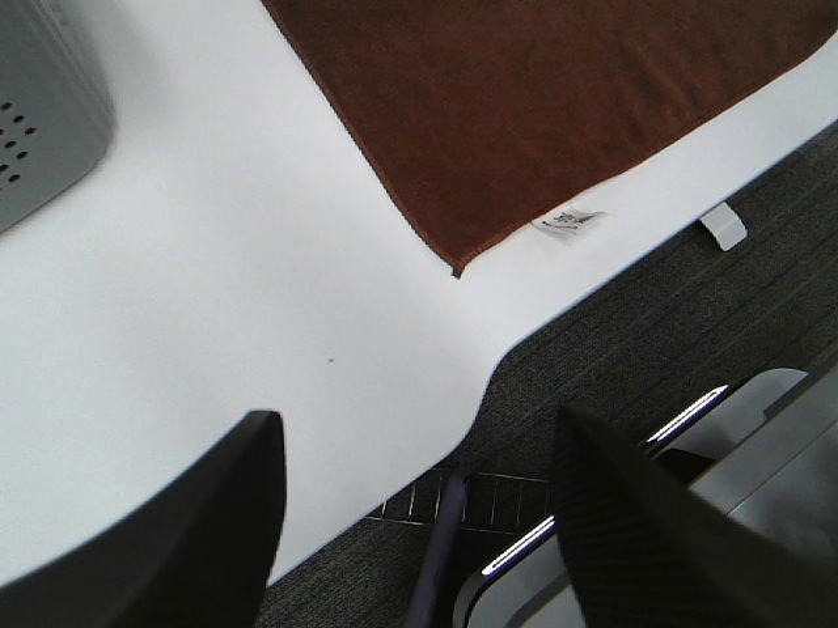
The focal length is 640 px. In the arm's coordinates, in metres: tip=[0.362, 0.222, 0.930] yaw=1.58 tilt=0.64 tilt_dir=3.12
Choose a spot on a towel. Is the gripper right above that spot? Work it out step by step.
Towel: at (550, 106)
Where the gripper would land: (394, 465)
Offset right in the picture ≈ 0.087 m
Offset up in the picture ≈ 0.202 m
Picture right, in the arm's axes = (cos(yaw), sin(yaw)) = (cos(1.58), sin(1.58)) = (-0.009, 1.000)
Picture up, in the arm's axes = (-sin(yaw), cos(yaw)) = (-1.000, -0.009)
Move = offset right * picture right + offset up * picture up = 0.087 * (-0.009, 1.000) + 0.202 * (-1.000, -0.009) = (-0.203, 0.085) m
Goal = tip + move = (0.362, 0.222) + (-0.203, 0.085) = (0.159, 0.307) m
Distance to move = sqrt((-0.203)^2 + 0.085^2) = 0.220 m
Lined up (within 0.02 m)? 0.220 >= 0.02, so no
